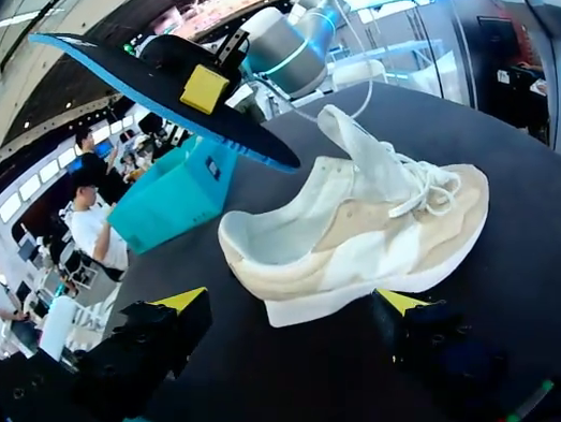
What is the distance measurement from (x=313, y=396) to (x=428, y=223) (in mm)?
179

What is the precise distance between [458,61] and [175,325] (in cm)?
214.5

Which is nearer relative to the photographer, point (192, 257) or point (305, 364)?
point (305, 364)

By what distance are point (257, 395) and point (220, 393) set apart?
0.047 m

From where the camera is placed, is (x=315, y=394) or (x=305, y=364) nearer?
(x=315, y=394)

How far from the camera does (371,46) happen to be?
11.995ft

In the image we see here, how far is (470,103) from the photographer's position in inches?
48.02

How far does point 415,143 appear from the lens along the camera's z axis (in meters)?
0.358

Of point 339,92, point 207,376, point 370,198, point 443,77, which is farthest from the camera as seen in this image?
point 443,77

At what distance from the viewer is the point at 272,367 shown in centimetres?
18.7

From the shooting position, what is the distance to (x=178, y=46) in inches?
6.51

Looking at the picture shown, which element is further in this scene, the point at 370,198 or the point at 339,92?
the point at 339,92

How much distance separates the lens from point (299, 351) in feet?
0.626

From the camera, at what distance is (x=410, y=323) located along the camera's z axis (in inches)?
2.56

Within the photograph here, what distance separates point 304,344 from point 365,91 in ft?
2.794

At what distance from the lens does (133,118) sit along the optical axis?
577.4cm

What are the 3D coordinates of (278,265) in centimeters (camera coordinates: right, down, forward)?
(-0.2, 4.3, 17.7)

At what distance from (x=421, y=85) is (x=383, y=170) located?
220.9 cm

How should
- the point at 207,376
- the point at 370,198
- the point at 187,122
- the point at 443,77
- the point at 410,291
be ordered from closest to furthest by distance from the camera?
the point at 187,122 < the point at 370,198 < the point at 410,291 < the point at 207,376 < the point at 443,77

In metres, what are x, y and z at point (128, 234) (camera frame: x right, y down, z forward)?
(-0.396, 0.063, 0.491)

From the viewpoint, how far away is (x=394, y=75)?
1.750m

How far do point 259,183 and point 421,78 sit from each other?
2.036m

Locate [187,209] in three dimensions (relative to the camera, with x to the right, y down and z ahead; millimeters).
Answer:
(-203, -2, 464)
